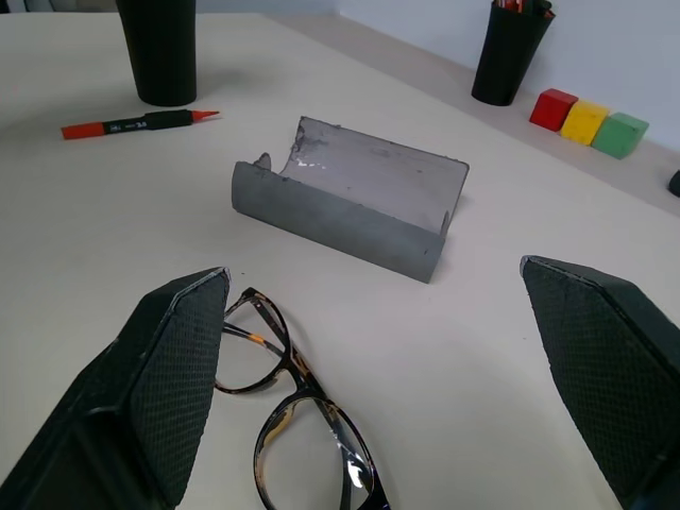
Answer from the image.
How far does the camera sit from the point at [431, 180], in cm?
I'd estimate 34.0 cm.
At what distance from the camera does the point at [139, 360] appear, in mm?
Approximately 61 mm.
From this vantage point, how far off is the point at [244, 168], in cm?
That's 29.1 cm.
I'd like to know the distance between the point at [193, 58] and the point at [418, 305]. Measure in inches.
Best guess: 13.9 in.
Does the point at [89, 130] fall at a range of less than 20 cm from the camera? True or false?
False.
